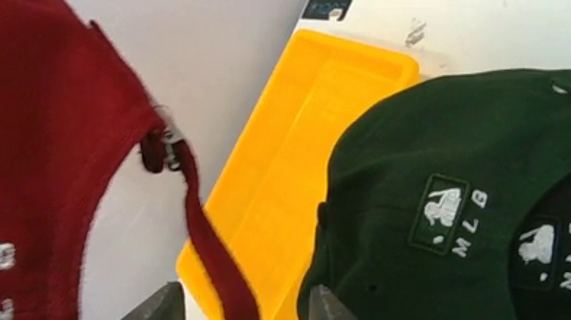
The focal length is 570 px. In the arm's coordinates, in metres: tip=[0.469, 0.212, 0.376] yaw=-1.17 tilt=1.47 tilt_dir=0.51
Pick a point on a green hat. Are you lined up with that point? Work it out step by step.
Green hat: at (487, 193)
Spot straight below the gripper: (257, 301)
Error right in the picture ~ 0.025 m
Error up in the picture ~ 0.065 m
Picture right, in the arm's axes = (cos(yaw), sin(yaw)) = (cos(-1.17), sin(-1.17)) = (0.390, -0.921)
Picture up, in the arm's axes = (-sin(yaw), cos(yaw)) = (0.921, 0.390)
Move = error right * picture right + error up * picture up = 0.025 * (0.390, -0.921) + 0.065 * (0.921, 0.390) = (0.070, 0.002) m
Target = tip + move = (0.469, 0.212) + (0.070, 0.002) = (0.539, 0.214) m
Distance to move = sqrt(0.070**2 + 0.002**2) = 0.070 m
Lined up (within 0.02 m)? 0.070 >= 0.02, so no
